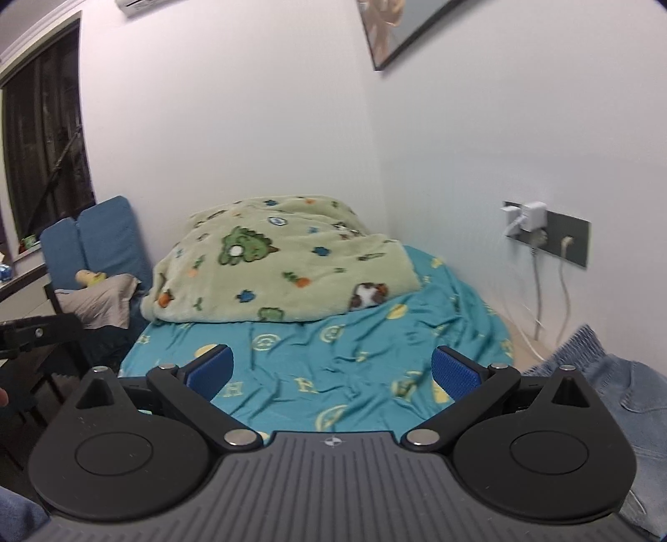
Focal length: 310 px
How far is the point at 137,124 from me, looking through this camera? Answer: Roughly 121 cm.
What is the distance between the camera and the point at 378,81? Answer: 113 cm or so.
Let me know the depth of the point at 256,309. Answer: About 84 cm.
